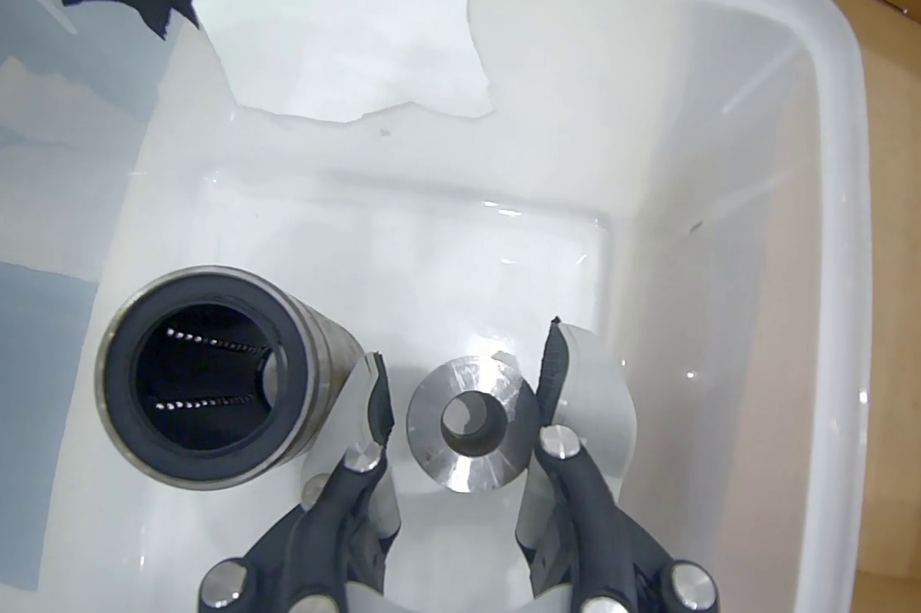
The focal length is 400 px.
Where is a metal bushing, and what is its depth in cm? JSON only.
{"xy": [217, 376], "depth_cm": 11.5}
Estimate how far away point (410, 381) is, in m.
0.163
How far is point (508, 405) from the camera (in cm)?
11.0
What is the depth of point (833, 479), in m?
0.068
